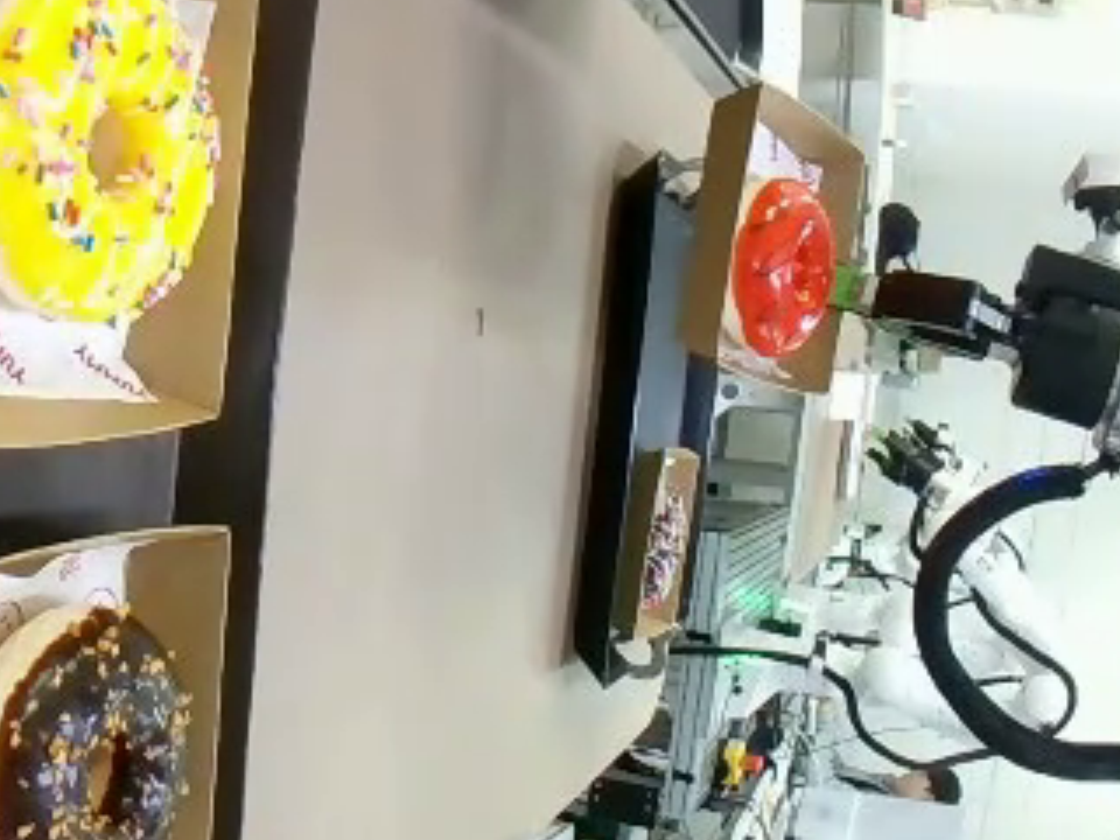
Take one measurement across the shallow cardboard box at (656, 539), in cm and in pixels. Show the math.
True size ≈ 14.1 cm
Edges: (641, 639), (671, 449)
Size in pixels = √((671 - 641)² + (639 - 449)²) = 192 px
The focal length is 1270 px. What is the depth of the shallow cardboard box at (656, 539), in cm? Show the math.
Distance = focal length × true size / size in pixels = 1270 × 14.1 / 192 = 93.3 cm
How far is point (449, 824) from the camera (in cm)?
71.2
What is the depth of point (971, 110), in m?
4.041
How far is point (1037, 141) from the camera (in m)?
4.034
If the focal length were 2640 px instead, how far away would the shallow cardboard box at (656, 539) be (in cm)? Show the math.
Distance = focal length × true size / size in pixels = 2640 × 14.1 / 192 = 193.9 cm
